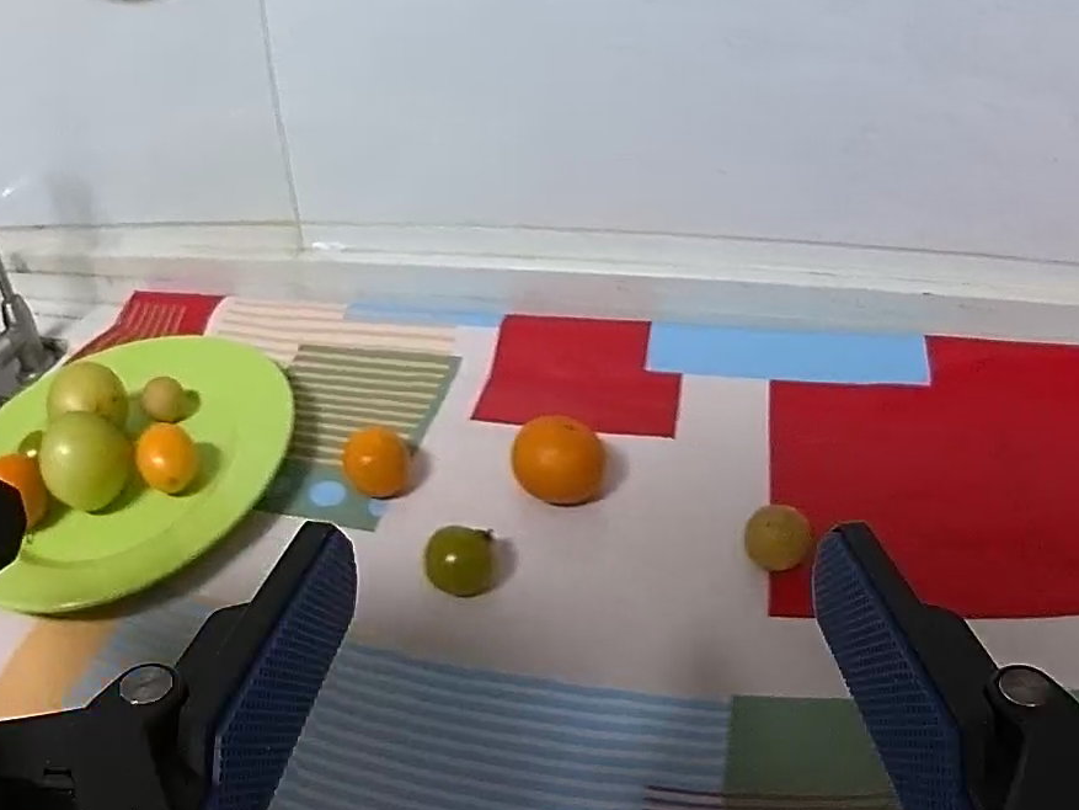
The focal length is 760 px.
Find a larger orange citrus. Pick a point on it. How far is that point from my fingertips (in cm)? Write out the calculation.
Where the fingertips would meet: pixel (590, 532), depth ~ 12.9 cm
Larger orange citrus: pixel (560, 459), depth ~ 32.0 cm
Ahead = object depth - fingertip depth = 32.0 - 12.9 = 19.1 cm
Right of the fingertips ~ -1.1 cm
Down from the fingertips ~ 2.2 cm
Total distance = sqrt(ahead**2 + right**2 + down**2) = sqrt(19.1**2 + (-1.1)**2 + 2.2**2) = 19.3 cm
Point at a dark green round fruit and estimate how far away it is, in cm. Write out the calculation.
Pixel: (461, 558)
Edge pixels: (422, 561), (500, 561)
Apparent span = 500 - 422 = 78 px
Real span ~ 3.1 cm
Depth = focal length * real span / apparent span = 760 * 3.1 / 78 = 30.2 cm
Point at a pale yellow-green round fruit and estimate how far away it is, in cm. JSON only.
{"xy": [774, 537], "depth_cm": 28.5}
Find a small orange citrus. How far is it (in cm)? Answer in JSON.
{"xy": [375, 459], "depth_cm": 33.0}
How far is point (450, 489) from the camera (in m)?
0.345
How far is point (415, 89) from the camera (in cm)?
41.2
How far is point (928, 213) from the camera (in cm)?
39.6
